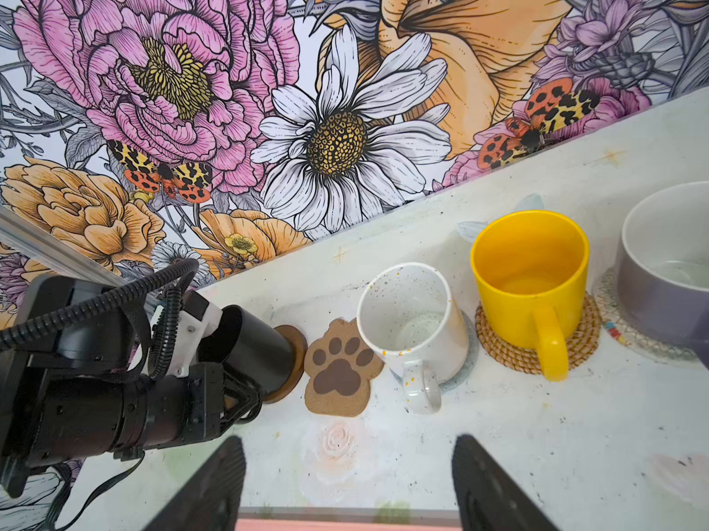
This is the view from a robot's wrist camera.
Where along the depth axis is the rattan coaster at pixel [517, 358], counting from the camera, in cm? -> ~29.3 centimeters.
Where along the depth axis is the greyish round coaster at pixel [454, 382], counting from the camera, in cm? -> ~30.8 centimeters.
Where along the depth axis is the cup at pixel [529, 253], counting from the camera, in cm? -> ~27.8 centimeters.
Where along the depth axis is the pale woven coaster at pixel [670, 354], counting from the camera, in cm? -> ~23.9 centimeters.
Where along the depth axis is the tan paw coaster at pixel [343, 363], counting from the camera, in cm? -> ~38.6 centimeters.
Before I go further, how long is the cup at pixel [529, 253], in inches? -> ~4.4 inches.
